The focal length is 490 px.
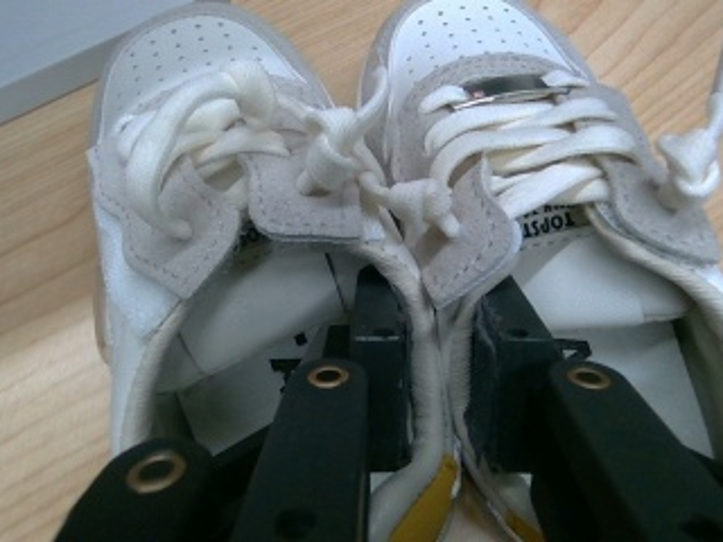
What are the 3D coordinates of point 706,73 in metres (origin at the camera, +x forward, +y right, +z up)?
(0.182, 0.133, 0.076)

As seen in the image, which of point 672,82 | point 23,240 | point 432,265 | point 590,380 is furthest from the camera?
point 672,82

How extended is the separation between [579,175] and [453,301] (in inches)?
1.37

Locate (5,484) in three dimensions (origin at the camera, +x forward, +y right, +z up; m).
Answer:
(0.133, -0.095, -0.057)

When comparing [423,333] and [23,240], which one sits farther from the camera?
[23,240]

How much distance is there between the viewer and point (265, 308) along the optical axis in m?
0.091

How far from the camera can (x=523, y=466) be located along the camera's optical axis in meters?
0.077

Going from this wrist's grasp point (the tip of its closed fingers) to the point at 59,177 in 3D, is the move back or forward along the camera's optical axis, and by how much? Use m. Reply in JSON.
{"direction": "forward", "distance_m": 0.051}

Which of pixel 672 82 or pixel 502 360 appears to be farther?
pixel 672 82

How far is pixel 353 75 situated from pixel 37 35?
108 millimetres

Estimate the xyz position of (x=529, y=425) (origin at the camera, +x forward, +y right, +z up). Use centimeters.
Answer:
(7.5, 2.6, -2.4)

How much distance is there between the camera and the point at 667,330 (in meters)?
0.105

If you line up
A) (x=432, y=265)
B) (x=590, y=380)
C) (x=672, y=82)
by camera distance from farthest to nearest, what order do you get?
(x=672, y=82) > (x=432, y=265) > (x=590, y=380)

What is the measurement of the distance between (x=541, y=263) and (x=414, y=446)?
43mm

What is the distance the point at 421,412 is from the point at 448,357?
0.45 inches

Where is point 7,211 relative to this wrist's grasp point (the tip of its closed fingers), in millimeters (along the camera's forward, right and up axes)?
(47, -127, 26)

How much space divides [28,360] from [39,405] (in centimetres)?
1.4

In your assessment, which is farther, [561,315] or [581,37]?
[581,37]

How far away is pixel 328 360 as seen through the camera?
0.074 m

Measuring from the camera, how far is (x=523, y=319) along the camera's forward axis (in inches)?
3.08

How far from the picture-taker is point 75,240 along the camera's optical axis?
0.511 feet

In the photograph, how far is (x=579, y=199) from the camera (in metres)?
0.092

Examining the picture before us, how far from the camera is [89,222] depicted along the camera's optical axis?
0.517 ft

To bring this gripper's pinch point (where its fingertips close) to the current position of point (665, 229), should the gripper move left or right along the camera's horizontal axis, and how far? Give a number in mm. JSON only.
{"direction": "right", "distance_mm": 41}

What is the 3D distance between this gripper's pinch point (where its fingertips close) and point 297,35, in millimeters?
123

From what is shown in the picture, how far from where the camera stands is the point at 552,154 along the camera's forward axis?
3.71 inches

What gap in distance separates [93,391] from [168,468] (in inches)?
3.87
